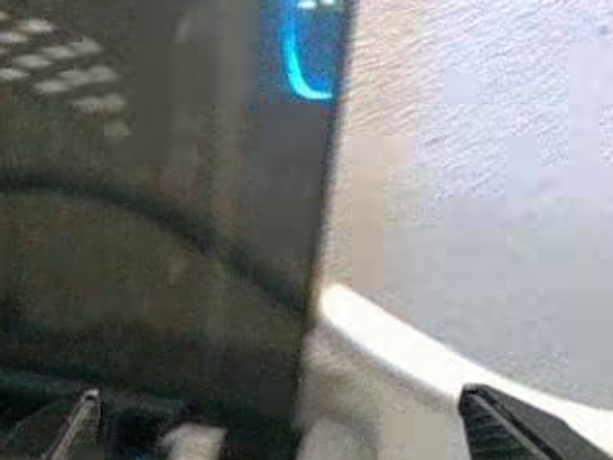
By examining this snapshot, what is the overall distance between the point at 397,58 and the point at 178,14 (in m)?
0.183

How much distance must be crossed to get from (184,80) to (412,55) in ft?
0.611

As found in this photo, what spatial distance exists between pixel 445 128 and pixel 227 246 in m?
0.191

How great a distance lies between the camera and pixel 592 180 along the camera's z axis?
42.3 cm

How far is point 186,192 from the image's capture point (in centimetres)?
26.8

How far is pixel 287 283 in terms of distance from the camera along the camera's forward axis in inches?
10.76

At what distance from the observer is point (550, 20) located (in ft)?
1.352

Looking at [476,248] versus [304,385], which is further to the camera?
[476,248]

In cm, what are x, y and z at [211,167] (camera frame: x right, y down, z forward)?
(-3.2, -2.1, 26.5)

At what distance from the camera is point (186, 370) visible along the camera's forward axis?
0.287m

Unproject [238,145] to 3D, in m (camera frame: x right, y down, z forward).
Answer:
(-0.023, -0.027, 0.263)

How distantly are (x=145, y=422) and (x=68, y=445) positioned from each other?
0.186m

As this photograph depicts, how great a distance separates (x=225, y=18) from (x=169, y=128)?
4.0cm

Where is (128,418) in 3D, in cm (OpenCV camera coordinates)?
(-6.4, 6.7, 27.1)

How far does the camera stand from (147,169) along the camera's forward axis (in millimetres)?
269

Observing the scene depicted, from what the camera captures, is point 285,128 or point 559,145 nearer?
point 285,128

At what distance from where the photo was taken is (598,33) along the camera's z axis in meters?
0.411

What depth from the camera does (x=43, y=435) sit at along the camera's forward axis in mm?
92

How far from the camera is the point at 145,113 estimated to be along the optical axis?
10.48 inches

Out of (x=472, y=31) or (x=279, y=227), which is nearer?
(x=279, y=227)
